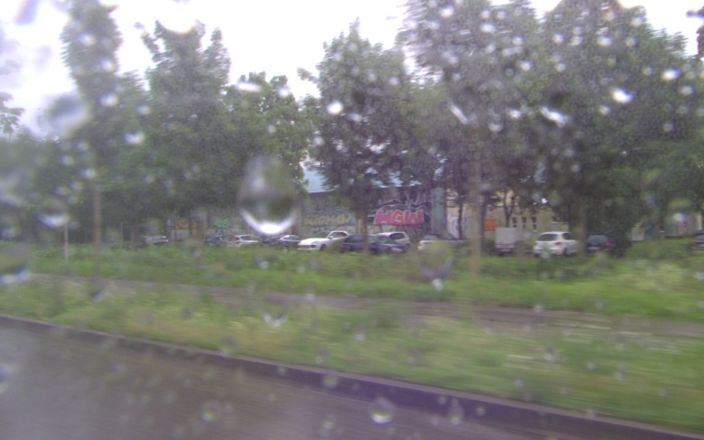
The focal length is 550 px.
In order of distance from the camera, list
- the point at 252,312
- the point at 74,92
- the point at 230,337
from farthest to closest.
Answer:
the point at 74,92, the point at 252,312, the point at 230,337

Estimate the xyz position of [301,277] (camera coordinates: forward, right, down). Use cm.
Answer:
(1500, -131, 148)

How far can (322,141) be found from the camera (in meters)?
23.6

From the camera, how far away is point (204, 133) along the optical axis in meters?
17.4

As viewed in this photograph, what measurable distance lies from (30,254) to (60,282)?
19.2 meters

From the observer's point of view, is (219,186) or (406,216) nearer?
(219,186)

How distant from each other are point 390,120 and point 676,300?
49.5ft

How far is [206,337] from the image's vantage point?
7.55 m

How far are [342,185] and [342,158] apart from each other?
4.32ft

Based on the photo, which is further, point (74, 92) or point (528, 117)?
point (528, 117)

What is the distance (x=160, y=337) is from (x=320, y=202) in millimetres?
44447

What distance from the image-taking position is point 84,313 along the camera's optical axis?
9.71 m

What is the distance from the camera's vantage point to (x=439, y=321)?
7249 millimetres

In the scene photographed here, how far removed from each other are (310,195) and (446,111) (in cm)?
3514

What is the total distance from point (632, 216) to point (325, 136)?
2033 cm

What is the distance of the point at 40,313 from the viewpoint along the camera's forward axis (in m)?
10.4

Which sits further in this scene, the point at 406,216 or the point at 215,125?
the point at 406,216

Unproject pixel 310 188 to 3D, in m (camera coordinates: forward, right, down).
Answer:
(53.19, -3.80, -2.85)

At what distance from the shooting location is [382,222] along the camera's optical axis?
1863 inches

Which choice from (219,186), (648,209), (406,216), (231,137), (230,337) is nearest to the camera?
(230,337)

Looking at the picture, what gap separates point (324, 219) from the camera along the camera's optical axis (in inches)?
2045

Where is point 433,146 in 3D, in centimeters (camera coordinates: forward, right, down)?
(1236, 186, -161)

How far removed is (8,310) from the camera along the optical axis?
11.3 m
